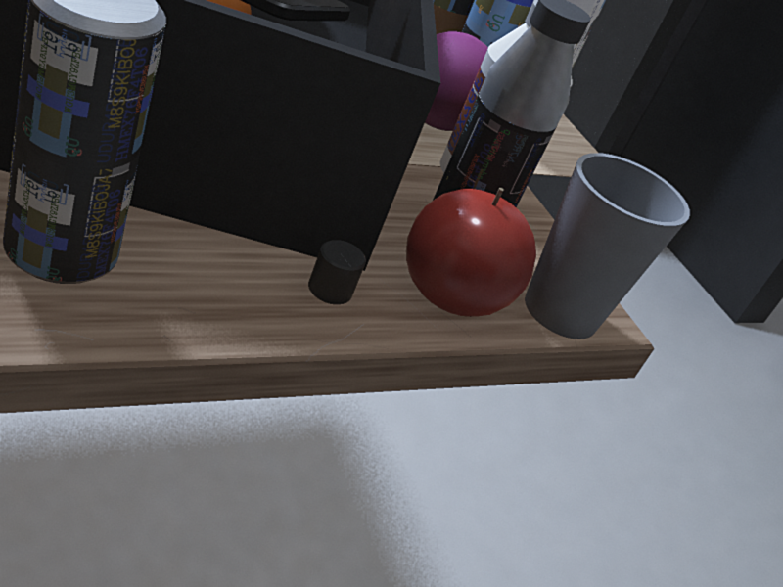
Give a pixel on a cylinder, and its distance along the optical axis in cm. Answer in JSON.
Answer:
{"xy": [337, 272], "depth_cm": 47.6}

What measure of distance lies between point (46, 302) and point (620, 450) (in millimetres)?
1467

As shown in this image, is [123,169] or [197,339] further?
[197,339]

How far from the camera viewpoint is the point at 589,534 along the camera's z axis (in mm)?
1543

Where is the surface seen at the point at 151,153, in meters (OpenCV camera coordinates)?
(-0.123, -0.072, 0.477)

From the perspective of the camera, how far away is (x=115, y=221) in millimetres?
425

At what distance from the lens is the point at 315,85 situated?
45.4 centimetres

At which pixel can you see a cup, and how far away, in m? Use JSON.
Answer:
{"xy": [601, 243], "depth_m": 0.494}

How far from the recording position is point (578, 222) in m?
0.498

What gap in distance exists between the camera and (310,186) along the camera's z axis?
19.24 inches

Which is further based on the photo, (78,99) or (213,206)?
(213,206)

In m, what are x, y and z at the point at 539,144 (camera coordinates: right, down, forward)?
(0.084, -0.085, 0.529)

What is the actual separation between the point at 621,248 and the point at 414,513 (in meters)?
1.032

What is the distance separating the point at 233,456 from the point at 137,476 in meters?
0.151

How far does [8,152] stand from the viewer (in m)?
0.477

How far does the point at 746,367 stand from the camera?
6.933 feet

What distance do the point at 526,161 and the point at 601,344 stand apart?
11.6 cm

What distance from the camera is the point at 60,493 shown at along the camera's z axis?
126.9cm

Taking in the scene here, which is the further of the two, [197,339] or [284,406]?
[284,406]
